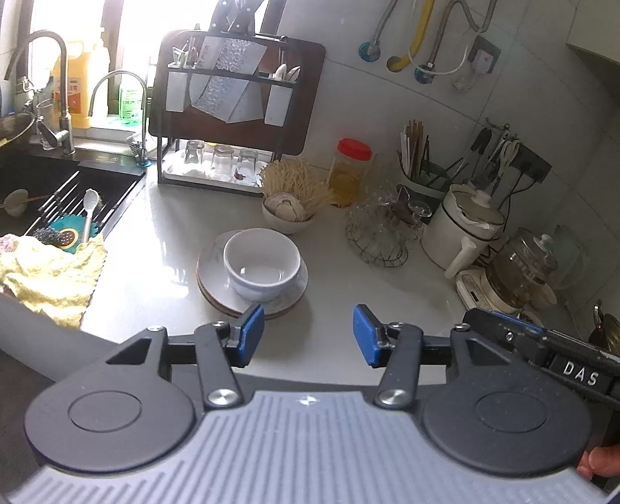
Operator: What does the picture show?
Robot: A gripper with blue-tipped fingers faces a kitchen counter with a white bowl on stacked plates, a sink on the left, and utensils and kitchenware along the tiled wall.
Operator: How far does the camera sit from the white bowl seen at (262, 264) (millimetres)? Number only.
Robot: 505
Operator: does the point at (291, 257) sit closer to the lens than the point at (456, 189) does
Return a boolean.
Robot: True
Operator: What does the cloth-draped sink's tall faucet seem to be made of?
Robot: Shiny metal
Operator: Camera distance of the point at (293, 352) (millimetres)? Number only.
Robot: 433
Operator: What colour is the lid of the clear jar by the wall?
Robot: Red
